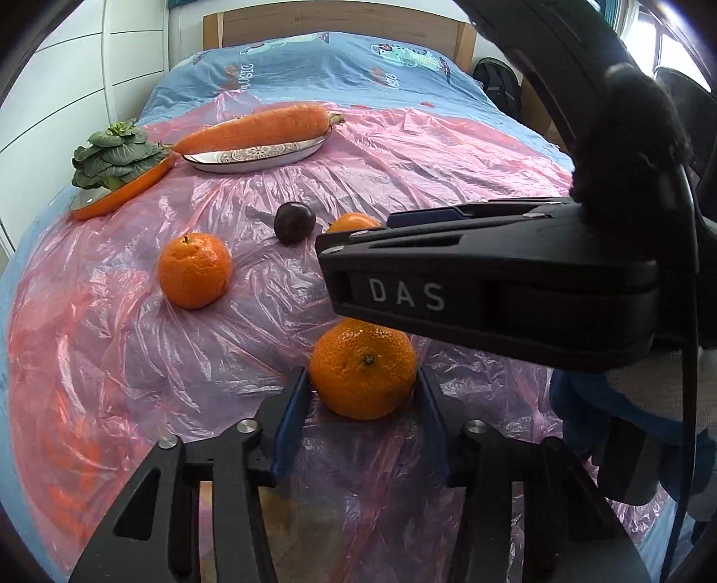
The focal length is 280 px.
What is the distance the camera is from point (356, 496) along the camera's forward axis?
0.293 feet

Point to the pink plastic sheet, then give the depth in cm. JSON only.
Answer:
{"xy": [251, 332], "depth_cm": 13.0}

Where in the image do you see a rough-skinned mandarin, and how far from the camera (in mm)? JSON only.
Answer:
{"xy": [363, 374], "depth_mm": 99}

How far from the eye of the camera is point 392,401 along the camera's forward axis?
0.10 m

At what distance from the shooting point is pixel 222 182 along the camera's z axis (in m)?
0.22

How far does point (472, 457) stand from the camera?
66 mm

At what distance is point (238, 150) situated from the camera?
25.4 centimetres

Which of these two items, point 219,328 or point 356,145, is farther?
point 356,145

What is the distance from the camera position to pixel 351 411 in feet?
0.33

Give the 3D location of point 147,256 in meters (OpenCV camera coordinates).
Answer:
(-0.148, -0.032, 0.148)

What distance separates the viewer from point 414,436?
0.11m

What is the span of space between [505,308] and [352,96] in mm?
712

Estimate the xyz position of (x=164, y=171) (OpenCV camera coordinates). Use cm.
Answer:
(-23.7, -15.9, 24.3)

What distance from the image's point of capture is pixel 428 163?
0.802ft

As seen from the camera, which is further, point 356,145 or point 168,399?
point 356,145

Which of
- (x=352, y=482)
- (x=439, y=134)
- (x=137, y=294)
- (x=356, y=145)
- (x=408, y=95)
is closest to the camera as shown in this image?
(x=352, y=482)

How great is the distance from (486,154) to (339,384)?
34.8 cm

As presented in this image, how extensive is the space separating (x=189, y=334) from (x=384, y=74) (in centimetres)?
108.1

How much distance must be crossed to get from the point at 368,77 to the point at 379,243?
1012mm
